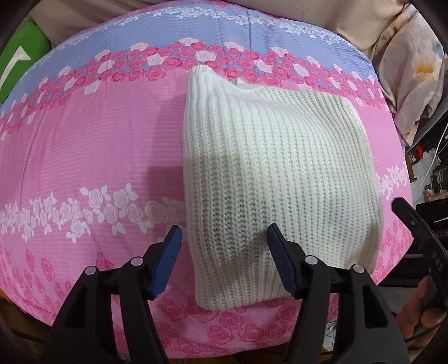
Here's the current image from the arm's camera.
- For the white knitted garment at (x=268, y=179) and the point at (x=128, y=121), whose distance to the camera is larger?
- The point at (x=128, y=121)
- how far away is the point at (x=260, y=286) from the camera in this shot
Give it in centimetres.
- 13.9 centimetres
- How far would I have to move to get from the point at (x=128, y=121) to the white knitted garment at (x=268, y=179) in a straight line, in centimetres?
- 19.6 centimetres
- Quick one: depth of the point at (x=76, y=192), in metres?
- 0.167 metres
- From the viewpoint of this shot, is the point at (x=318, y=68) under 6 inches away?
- No
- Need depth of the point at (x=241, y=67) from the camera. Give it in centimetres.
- 24.5 centimetres
